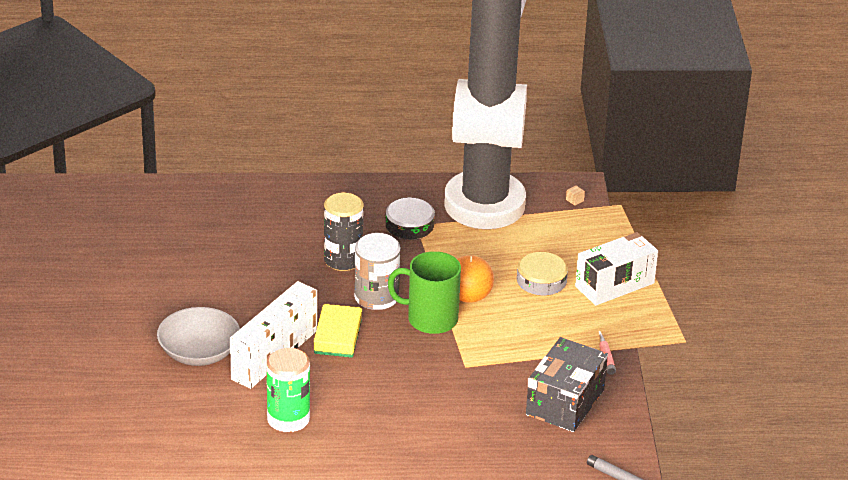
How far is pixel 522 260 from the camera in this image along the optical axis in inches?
148.86

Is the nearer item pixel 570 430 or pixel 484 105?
pixel 570 430

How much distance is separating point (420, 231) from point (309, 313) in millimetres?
326

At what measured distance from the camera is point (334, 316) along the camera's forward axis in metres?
3.66

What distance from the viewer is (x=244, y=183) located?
399.7cm

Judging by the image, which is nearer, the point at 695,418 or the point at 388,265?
the point at 388,265

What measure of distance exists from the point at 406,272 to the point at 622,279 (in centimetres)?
37.1

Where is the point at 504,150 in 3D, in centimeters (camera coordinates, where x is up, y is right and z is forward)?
(15.4, 13.8, 385.0)

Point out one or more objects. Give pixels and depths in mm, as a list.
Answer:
- bowl (197, 335): 3647 mm
- can (376, 270): 3666 mm

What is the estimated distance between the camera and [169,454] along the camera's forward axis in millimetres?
3425

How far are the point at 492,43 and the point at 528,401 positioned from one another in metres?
0.62

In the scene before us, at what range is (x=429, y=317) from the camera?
11.990 ft

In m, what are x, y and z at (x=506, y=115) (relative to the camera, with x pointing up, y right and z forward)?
(0.210, 0.139, 3.786)

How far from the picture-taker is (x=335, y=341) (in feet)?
11.84

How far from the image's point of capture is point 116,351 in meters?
3.62

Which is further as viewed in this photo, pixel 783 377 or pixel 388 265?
pixel 783 377

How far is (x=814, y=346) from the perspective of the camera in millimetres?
4966

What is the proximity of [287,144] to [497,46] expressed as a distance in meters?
1.86
